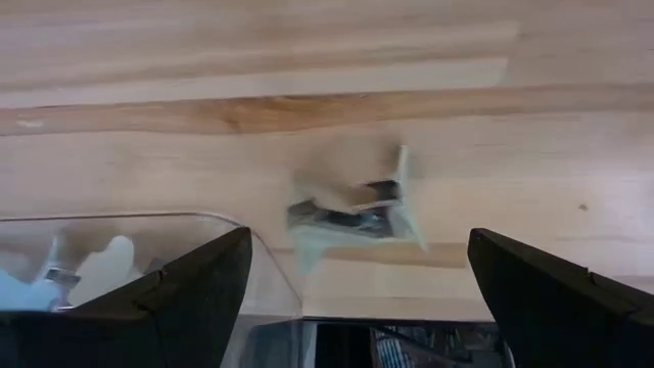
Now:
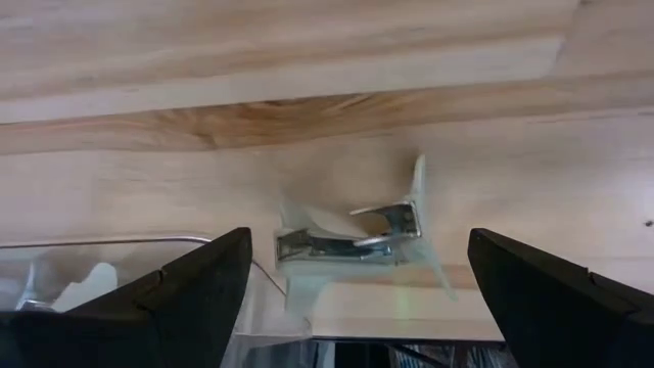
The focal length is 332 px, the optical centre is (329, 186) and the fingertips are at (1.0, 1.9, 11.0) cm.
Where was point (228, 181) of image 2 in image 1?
[248, 160]
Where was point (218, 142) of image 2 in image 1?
[243, 128]
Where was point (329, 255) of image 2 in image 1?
[329, 222]
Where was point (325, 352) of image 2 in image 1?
[310, 335]
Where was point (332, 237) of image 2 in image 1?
[332, 208]
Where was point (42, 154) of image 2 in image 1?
[86, 133]
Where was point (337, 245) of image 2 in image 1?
[335, 214]
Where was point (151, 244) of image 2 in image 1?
[169, 218]
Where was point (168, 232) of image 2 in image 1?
[186, 207]
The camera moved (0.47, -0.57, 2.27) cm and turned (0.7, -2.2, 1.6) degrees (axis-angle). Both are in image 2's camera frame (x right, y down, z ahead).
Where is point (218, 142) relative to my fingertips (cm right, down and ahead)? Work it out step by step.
Same point in image 1: (243, 128)
Lens distortion: small
Corrected for the turn = (243, 128) rotated by (-0.7, 2.2, -1.6) degrees = (255, 135)
Disparity in x = 255 − 218 = 37 px
Pixels from centre = 255 − 329 = -74 px
Depth = (focal length × move right − pixels from centre × move ahead) / disparity = (332 × 0.47 − (-74) × 2.27) / 37 = (156.04 − (-167.98)) / 37 = 324.02 / 37 = 8.8 cm
Right of the camera = (x − centre x) × depth / focal length = (218 − 329) × 8.8 / 332 = -2.9 cm
Down from the camera = (y − centre y) × depth / focal length = (142 − 186) × 8.8 / 332 = -1.2 cm
From the fingertips = (right, down, depth) − fingertips = (-2.9, -1.2, 8.8) − (1.0, 1.9, 11.0) = (-3.9, -3.1, -2.2) cm
Between the fingers? no
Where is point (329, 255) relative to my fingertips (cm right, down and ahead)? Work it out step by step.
Same point in image 1: (329, 222)
Lens distortion: small
Corrected for the turn = (329, 222) rotated by (-0.7, 2.2, -1.6) degrees = (343, 226)
Disparity in y = 226 − 255 = -29 px
Pixels from centre = 226 − 186 = 40 px
Depth = (focal length × move down − pixels from centre × move ahead) / disparity = (332 × (-0.57) − 40 × 2.27) / (-29) = (-189.24 − 90.8) / (-29) = -280.04 / (-29) = 9.7 cm
Right of the camera = (x − centre x) × depth / focal length = (329 − 329) × 9.7 / 332 = 0.0 cm
Down from the camera = (y − centre y) × depth / focal length = (255 − 186) × 9.7 / 332 = 2.0 cm
From the fingertips = (right, down, depth) − fingertips = (0.0, 2.0, 9.7) − (1.0, 1.9, 11.0) = (-1.0, 0.1, -1.3) cm
Between the fingers? yes
